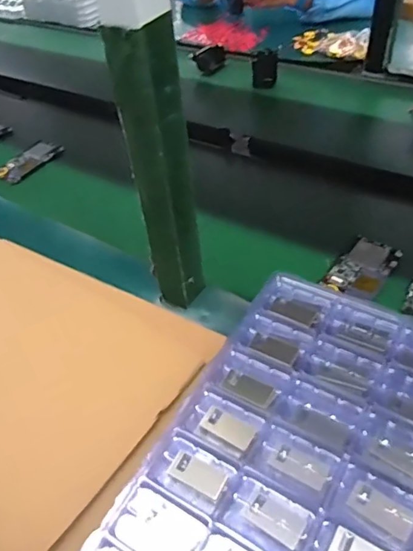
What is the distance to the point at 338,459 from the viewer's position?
0.369 m

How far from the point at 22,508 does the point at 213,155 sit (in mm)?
597

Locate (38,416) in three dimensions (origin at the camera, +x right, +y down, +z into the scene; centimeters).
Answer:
(-18.4, 15.4, 52.1)

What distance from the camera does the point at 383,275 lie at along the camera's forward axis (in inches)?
23.15

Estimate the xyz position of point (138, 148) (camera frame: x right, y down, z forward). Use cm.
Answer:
(-6.1, -11.4, 43.2)

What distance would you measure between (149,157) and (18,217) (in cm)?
36.3

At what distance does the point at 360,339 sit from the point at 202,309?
192 millimetres

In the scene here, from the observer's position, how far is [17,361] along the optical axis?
1.787 feet

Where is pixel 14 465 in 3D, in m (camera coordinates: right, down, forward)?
(-0.195, 0.193, 0.482)

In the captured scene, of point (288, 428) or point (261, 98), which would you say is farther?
point (261, 98)

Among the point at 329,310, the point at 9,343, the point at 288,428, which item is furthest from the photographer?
the point at 9,343

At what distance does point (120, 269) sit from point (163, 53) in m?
0.296

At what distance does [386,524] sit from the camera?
0.337m

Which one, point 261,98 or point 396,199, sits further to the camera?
point 261,98

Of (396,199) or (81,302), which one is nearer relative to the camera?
(81,302)

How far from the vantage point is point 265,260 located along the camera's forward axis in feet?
2.091

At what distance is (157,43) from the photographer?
0.374m

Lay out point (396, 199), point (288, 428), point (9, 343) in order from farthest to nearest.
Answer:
1. point (396, 199)
2. point (9, 343)
3. point (288, 428)

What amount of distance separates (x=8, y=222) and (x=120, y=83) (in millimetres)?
396

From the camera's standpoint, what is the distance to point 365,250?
0.622 meters

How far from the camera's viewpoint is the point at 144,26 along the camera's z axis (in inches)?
13.86

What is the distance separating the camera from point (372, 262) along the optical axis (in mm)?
611

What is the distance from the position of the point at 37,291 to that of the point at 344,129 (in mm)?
619
